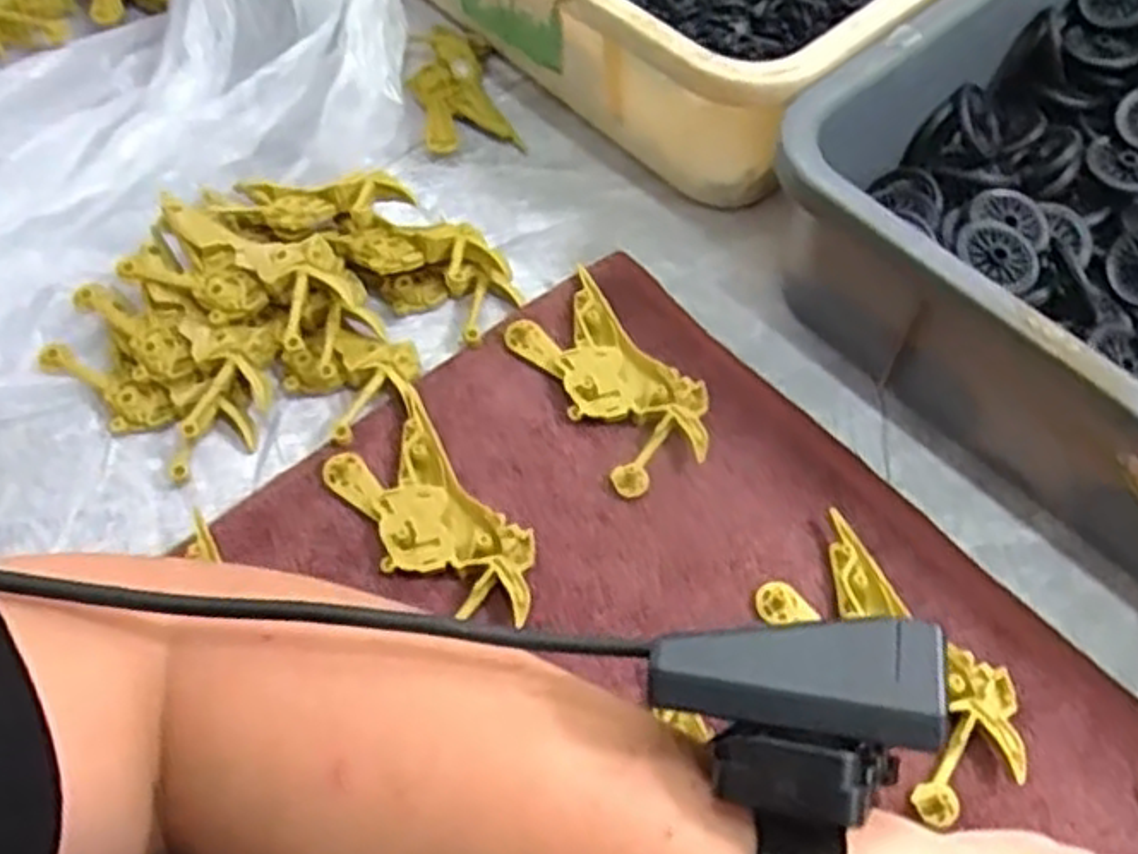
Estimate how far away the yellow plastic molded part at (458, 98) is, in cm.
54.8
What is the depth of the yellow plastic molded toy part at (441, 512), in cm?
40.2
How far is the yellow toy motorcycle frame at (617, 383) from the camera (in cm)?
43.9
